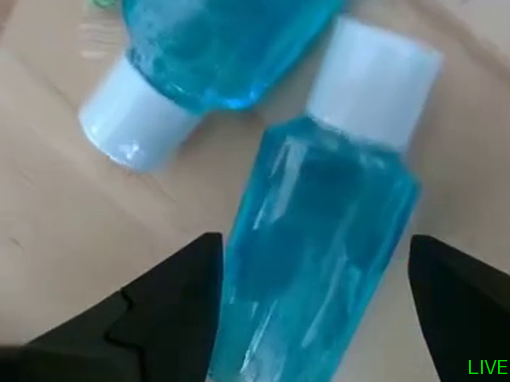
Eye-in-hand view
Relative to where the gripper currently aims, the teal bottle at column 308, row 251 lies 0.3 cm to the left and 0.4 cm up.
